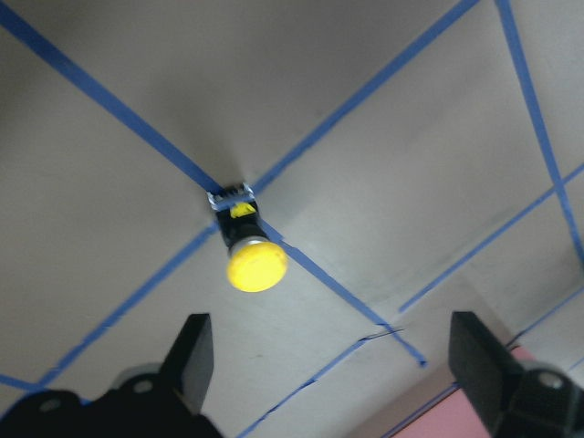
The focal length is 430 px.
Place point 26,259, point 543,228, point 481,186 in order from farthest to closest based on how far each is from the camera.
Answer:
point 543,228, point 481,186, point 26,259

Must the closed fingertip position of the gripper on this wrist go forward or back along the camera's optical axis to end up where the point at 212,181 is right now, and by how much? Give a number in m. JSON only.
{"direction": "forward", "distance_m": 0.145}

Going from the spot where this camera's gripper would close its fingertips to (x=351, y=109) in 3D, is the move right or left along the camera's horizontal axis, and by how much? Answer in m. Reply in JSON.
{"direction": "right", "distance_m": 0.026}

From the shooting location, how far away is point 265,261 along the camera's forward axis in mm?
261

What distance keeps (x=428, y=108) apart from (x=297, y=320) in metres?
0.232

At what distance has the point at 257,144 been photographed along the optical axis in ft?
0.982

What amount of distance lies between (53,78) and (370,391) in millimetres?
494

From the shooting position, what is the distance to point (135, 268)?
1.063 ft

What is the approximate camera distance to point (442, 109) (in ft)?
1.099

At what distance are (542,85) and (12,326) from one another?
0.460 metres

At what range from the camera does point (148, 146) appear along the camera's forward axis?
27.4cm

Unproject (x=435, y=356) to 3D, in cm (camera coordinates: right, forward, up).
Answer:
(17.8, 55.7, -18.2)

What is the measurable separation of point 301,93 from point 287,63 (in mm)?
23

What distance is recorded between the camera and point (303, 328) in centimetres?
43.3

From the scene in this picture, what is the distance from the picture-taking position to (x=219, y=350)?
410mm

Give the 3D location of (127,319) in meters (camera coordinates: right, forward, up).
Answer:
(-0.141, 0.350, -0.084)

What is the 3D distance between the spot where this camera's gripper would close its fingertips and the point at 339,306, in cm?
27.9

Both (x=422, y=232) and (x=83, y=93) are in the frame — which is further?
(x=422, y=232)

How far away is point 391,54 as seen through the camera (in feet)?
0.963

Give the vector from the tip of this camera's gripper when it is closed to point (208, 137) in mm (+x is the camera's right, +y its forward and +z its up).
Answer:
(-72, 125, 92)

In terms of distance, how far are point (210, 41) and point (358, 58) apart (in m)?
0.099

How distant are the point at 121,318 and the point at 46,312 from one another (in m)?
0.054

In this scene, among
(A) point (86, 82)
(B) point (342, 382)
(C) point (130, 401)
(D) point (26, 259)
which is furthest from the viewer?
(B) point (342, 382)

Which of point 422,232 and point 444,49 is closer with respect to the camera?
point 444,49

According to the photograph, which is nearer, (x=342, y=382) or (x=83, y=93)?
(x=83, y=93)

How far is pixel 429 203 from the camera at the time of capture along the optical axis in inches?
15.37

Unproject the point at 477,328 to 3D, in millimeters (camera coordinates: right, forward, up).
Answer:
(53, 127, -33)
